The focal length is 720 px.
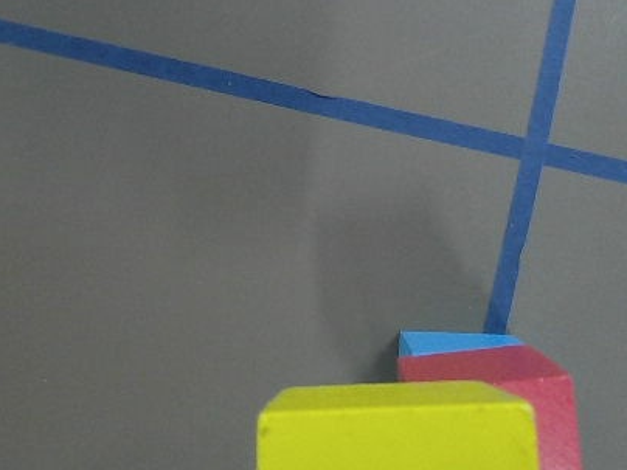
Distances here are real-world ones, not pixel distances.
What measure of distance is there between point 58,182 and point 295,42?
0.393ft

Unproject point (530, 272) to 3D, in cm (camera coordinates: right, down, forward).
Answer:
(9.5, 1.6, 31.5)

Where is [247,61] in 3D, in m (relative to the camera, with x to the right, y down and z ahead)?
(-0.029, -0.076, 0.313)

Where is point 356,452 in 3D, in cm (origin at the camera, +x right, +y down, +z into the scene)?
(0.8, 4.1, 13.7)

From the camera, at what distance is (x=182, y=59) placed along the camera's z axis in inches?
12.35

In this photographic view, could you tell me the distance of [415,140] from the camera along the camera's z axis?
313 mm

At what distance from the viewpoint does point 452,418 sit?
0.448 ft

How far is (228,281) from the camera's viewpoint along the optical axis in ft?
1.042

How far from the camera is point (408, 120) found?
1.026 ft

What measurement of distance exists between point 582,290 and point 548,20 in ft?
0.394

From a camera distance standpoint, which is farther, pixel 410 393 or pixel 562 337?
pixel 562 337

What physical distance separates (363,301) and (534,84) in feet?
0.399

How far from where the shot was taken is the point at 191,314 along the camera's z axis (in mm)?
319

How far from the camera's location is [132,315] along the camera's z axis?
31.9cm

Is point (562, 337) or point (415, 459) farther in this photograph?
point (562, 337)

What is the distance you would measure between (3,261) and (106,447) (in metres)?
0.092

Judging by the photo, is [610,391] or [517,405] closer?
[517,405]

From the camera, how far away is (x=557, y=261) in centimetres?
31.4

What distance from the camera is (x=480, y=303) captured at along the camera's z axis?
316mm

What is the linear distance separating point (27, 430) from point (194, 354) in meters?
0.080

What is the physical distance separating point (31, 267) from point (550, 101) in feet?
0.780
